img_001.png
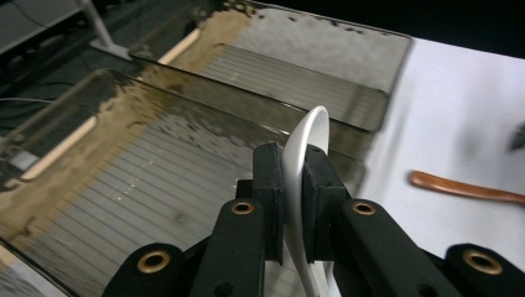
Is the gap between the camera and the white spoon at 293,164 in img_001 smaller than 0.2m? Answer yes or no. Yes
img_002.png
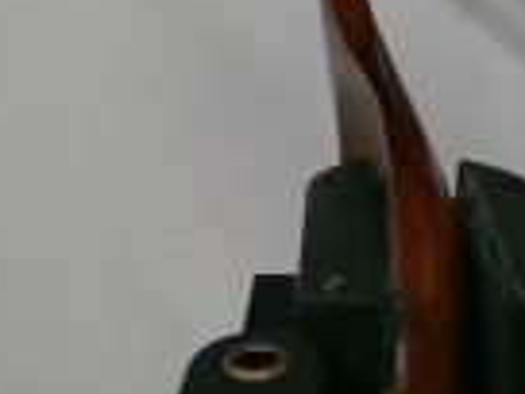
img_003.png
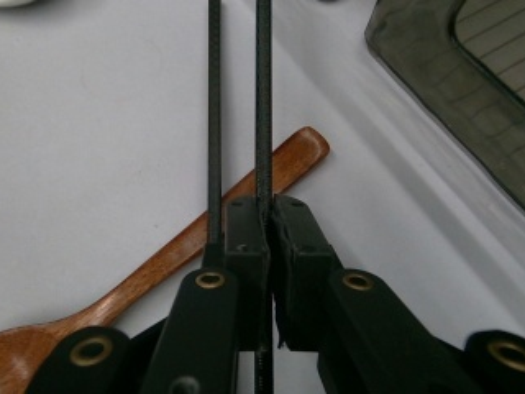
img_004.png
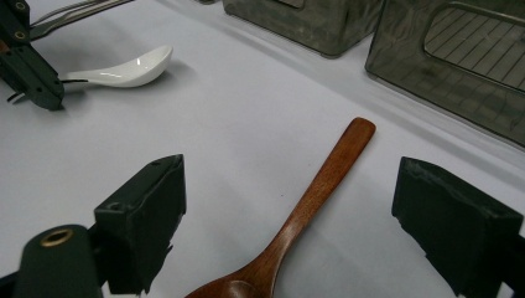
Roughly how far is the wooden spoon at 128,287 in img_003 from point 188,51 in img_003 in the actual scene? The estimated distance from point 188,51 in img_003 to the wooden spoon at 128,287 in img_003 is 0.112m.
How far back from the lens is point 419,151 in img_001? Point 419,151 in img_001 is at a depth of 0.280m.
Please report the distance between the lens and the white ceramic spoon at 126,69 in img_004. The camera is separated from the white ceramic spoon at 126,69 in img_004 by 0.212m.
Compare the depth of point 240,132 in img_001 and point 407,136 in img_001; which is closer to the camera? Of point 240,132 in img_001 and point 407,136 in img_001, the shallower in depth is point 240,132 in img_001.
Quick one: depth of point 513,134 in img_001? The distance between the lens and point 513,134 in img_001 is 0.290m.
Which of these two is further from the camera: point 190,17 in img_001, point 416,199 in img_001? Of point 190,17 in img_001 and point 416,199 in img_001, the more remote from the camera is point 190,17 in img_001.
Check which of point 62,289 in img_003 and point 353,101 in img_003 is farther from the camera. Of point 62,289 in img_003 and point 353,101 in img_003, the more remote from the camera is point 353,101 in img_003.
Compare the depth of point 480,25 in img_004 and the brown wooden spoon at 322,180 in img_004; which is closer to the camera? For point 480,25 in img_004 versus the brown wooden spoon at 322,180 in img_004, closer to the camera is the brown wooden spoon at 322,180 in img_004.
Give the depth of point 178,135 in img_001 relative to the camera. Point 178,135 in img_001 is at a depth of 0.297m.
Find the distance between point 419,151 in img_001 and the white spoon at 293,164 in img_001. The distance separating point 419,151 in img_001 and the white spoon at 293,164 in img_001 is roughly 0.241m.
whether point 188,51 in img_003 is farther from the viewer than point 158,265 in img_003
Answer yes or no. Yes
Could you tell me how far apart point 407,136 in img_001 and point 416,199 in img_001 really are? As the crow flies, point 407,136 in img_001 to point 416,199 in img_001 is 0.076m.
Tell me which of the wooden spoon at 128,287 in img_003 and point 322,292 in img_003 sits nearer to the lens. Of the wooden spoon at 128,287 in img_003 and point 322,292 in img_003, the camera is closer to point 322,292 in img_003.
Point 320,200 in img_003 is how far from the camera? Point 320,200 in img_003 appears at a camera distance of 0.141m.
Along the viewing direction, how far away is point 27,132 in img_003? From where the picture was taken, point 27,132 in img_003 is about 0.149m away.
